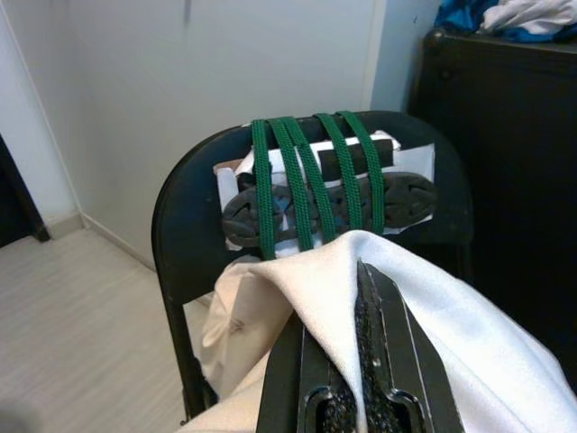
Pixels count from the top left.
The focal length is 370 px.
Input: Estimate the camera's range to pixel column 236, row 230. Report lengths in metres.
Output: 0.412 metres
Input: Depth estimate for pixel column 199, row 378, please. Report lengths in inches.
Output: 18.3 inches
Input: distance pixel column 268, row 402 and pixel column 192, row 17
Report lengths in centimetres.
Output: 71.5 centimetres
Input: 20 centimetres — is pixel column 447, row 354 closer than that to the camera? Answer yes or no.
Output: yes
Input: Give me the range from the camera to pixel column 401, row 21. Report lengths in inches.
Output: 20.0 inches
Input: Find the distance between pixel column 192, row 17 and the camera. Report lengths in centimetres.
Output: 64.1 centimetres
